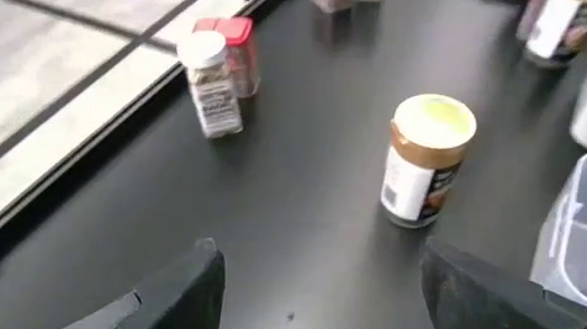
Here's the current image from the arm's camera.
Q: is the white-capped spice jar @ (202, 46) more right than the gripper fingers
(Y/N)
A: N.
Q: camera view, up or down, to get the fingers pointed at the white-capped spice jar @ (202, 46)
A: Up.
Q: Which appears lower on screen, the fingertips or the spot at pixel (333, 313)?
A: The spot at pixel (333, 313).
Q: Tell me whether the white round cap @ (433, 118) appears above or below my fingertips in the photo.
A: Above.
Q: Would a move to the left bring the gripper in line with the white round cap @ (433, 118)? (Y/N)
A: N.
